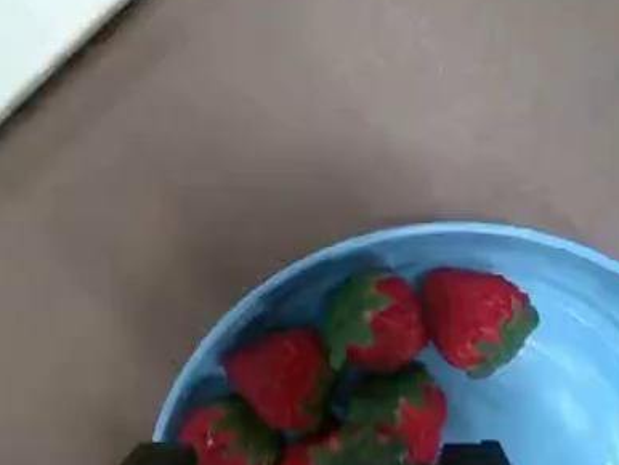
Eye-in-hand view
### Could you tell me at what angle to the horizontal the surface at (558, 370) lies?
2 deg

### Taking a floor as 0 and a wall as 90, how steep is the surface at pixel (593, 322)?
22 deg

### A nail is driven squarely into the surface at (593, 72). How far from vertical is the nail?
0 deg

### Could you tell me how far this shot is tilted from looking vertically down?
9 deg

